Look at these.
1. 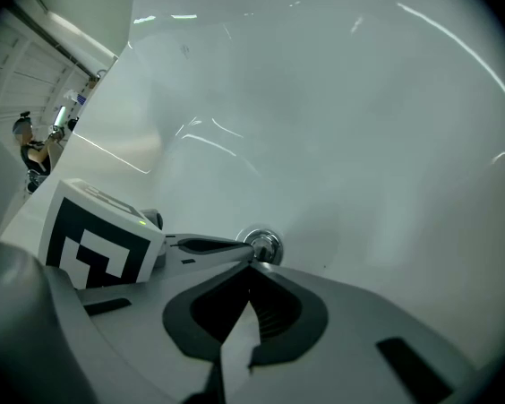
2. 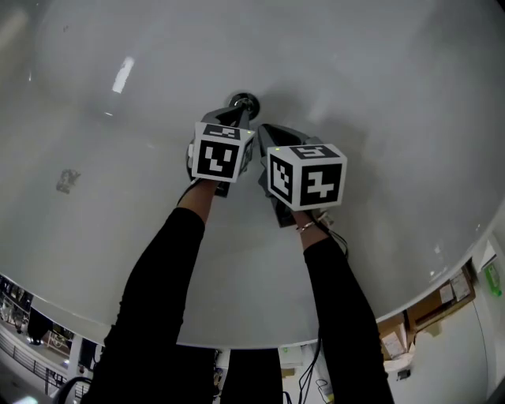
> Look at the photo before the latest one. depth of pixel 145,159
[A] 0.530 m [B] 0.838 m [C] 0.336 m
A
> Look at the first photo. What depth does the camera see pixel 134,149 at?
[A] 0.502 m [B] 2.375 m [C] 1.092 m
A
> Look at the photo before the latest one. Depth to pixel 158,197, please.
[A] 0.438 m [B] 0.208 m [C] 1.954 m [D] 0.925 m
A
